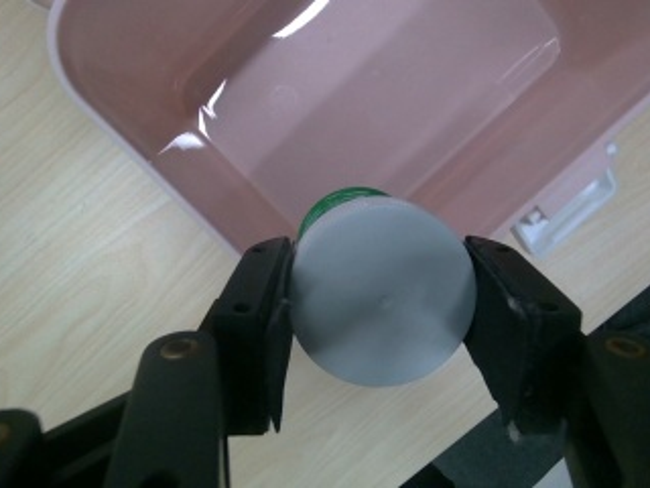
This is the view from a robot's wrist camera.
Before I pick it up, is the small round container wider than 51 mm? No.
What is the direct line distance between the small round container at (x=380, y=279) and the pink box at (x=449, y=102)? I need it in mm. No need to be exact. 216 mm.
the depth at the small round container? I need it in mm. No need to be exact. 90 mm.
